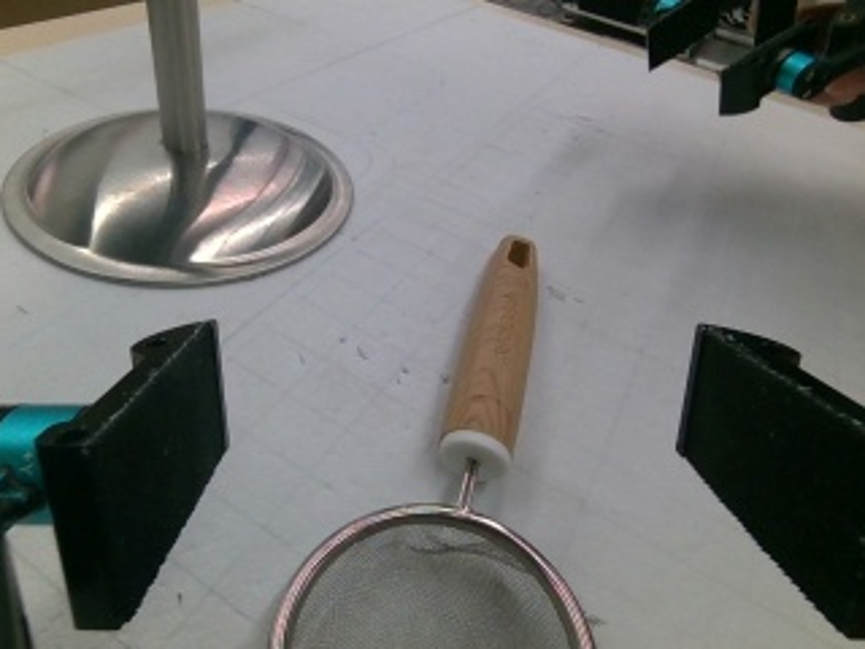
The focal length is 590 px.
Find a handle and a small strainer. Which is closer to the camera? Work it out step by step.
Handle: pixel (487, 393), depth ≈ 17.4 cm
Small strainer: pixel (425, 577), depth ≈ 15.2 cm
Compare the depths: 15.2 < 17.4
Closer to the camera: small strainer
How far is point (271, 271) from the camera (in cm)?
23.3
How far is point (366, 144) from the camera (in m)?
0.323
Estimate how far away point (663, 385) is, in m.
0.218
